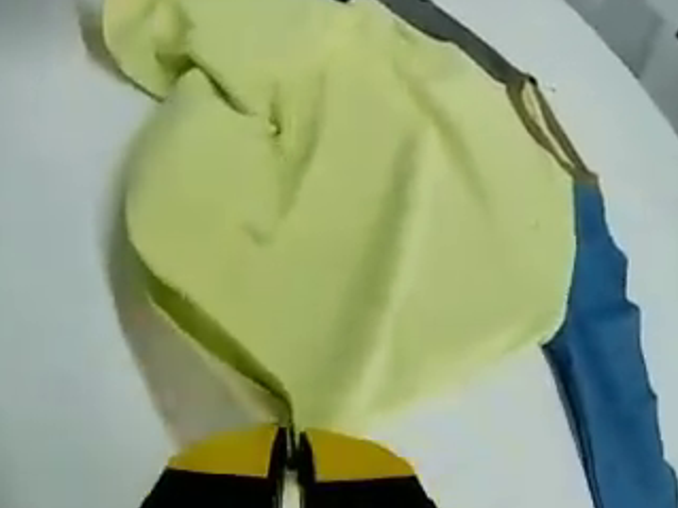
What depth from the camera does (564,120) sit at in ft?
1.47

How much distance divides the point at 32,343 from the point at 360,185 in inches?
7.16

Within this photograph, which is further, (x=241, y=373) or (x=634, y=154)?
(x=634, y=154)

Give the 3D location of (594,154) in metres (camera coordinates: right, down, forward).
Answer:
(0.294, -0.106, 0.444)

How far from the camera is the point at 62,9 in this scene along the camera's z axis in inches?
8.97

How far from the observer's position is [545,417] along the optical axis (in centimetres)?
23.7

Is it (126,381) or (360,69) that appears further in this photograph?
(360,69)

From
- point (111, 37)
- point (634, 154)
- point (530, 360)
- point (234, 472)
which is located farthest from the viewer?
point (634, 154)

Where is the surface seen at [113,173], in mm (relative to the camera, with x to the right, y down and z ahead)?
(-107, -38, 194)

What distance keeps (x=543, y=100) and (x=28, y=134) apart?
1.479 ft

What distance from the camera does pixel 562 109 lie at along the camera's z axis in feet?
1.51

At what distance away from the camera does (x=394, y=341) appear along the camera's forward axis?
7.96 inches

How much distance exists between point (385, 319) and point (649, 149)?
64.6 cm

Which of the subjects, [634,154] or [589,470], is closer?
[589,470]

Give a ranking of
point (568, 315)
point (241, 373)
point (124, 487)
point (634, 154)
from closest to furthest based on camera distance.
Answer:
1. point (124, 487)
2. point (241, 373)
3. point (568, 315)
4. point (634, 154)

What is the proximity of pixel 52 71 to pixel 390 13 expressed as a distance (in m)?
0.29

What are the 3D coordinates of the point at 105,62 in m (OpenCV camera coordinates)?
(-0.136, -0.113, 0.222)

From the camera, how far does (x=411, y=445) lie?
0.637 feet

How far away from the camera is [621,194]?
0.43 metres

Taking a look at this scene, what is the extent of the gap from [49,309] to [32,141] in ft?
0.30

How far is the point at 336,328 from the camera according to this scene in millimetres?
190

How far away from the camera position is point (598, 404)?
25.9 centimetres

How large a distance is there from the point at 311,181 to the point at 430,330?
0.10m
